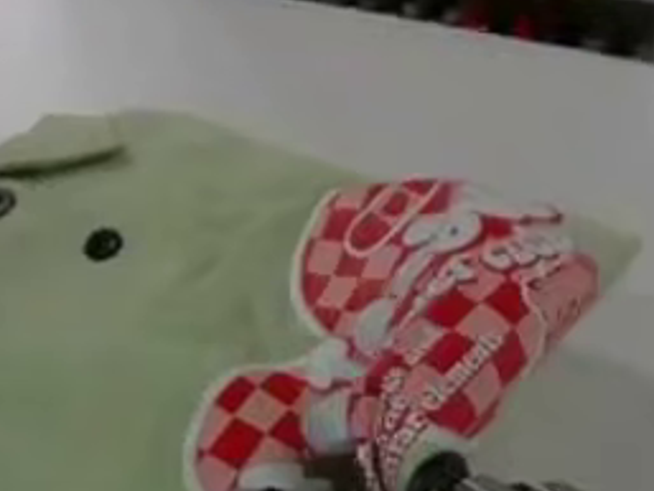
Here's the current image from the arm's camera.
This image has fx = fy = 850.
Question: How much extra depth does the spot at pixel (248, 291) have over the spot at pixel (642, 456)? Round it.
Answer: 6 centimeters

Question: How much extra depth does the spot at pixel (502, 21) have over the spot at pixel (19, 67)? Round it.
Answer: 69 centimeters

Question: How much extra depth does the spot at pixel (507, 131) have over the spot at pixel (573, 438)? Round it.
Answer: 19 centimeters

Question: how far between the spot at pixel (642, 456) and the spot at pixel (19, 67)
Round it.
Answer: 45 centimeters

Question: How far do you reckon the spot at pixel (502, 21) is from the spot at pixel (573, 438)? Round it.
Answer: 106 centimeters

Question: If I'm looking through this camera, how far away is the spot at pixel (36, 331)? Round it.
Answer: 31 centimeters

